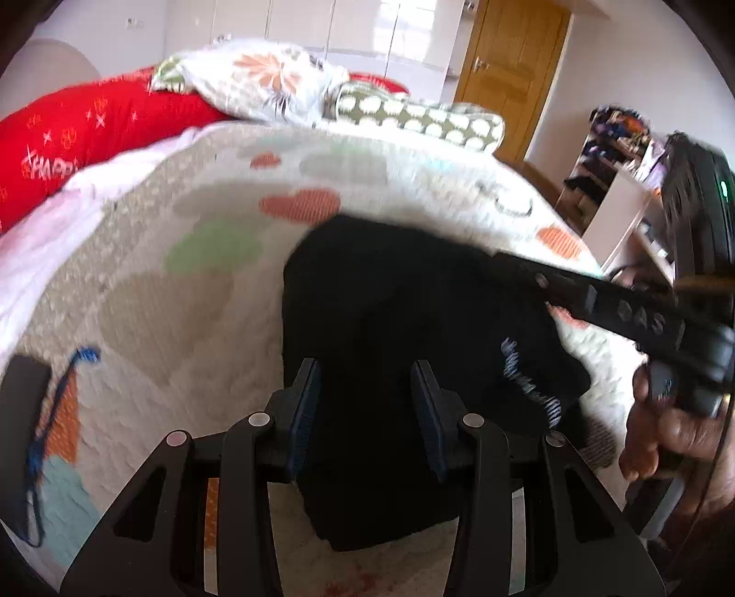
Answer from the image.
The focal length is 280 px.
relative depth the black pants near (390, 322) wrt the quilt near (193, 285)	-44 millimeters
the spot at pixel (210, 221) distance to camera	258 millimeters
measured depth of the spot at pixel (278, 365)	169 millimeters
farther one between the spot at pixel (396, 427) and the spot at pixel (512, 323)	the spot at pixel (512, 323)
